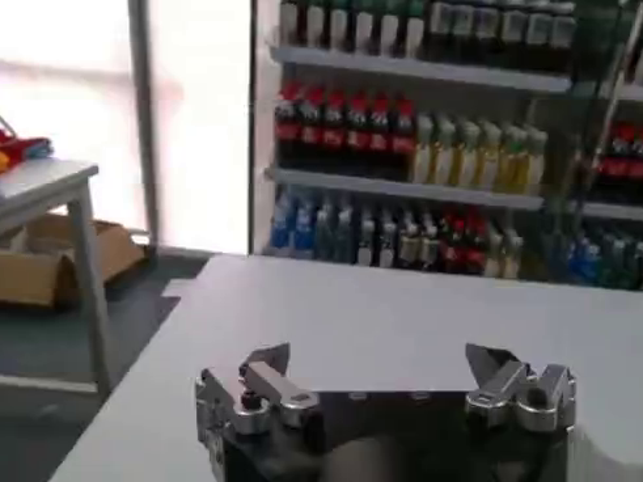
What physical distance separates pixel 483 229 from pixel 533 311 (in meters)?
0.90

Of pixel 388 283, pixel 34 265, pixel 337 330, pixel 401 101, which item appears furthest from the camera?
pixel 34 265

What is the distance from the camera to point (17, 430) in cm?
125.5

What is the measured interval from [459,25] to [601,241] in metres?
0.87

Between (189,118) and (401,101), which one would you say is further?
(189,118)

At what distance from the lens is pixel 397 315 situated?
53.1 cm

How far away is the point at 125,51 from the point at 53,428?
149.6cm

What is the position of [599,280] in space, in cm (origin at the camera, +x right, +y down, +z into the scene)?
(94.8, 13.6, 139.5)

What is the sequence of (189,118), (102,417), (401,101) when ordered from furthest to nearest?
(189,118), (401,101), (102,417)

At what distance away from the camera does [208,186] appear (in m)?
2.11

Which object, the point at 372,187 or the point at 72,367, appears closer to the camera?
the point at 372,187

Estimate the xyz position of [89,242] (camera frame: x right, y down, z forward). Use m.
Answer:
(-0.562, 0.005, 1.096)

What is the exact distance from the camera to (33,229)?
83.20 inches

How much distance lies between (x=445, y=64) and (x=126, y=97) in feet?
4.73

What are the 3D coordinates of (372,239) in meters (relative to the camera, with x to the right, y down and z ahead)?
(0.174, -0.006, 1.440)

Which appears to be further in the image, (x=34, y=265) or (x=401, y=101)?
(x=34, y=265)

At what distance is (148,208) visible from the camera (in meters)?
2.12

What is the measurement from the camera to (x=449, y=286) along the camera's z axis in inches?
23.93

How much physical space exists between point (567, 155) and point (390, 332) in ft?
3.42

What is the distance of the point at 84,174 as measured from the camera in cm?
101.4

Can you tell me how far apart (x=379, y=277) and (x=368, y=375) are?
214 millimetres

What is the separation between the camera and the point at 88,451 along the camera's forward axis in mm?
331

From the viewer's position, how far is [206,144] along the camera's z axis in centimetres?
203.4
